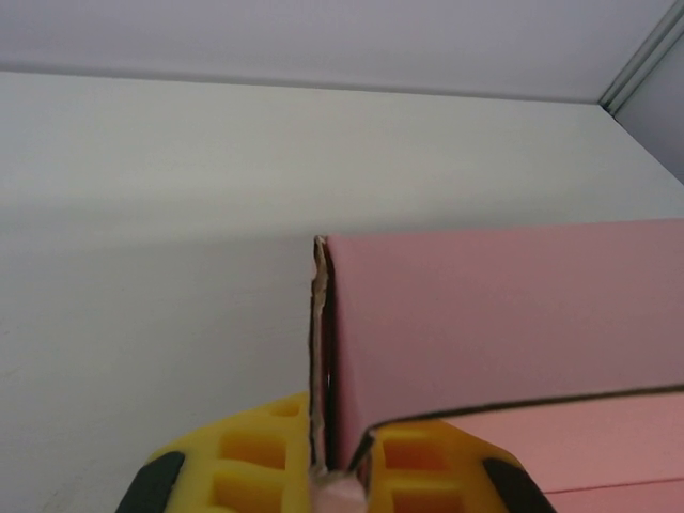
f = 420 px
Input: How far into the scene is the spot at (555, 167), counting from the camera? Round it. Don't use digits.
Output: Fifty-two centimetres
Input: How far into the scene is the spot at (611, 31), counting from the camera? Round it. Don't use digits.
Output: Sixty-one centimetres
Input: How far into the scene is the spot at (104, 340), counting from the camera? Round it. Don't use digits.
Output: Twenty-six centimetres
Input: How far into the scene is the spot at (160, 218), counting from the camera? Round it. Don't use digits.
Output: Thirty-three centimetres
